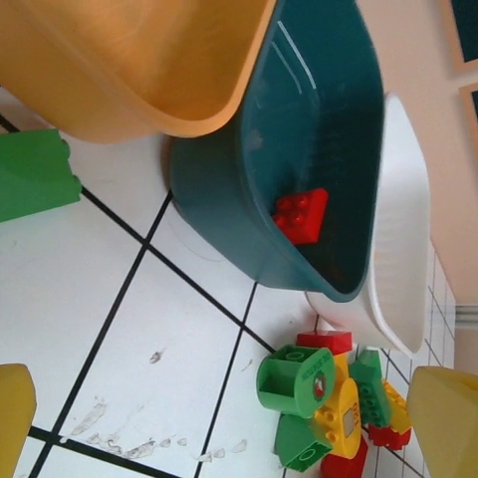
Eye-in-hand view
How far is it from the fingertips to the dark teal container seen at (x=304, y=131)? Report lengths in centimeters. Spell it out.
Thirty-one centimetres.
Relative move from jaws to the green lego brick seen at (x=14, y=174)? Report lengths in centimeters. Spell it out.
Eight centimetres left, three centimetres up, seven centimetres forward.
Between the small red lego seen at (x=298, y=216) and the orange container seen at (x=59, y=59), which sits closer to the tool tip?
The orange container.
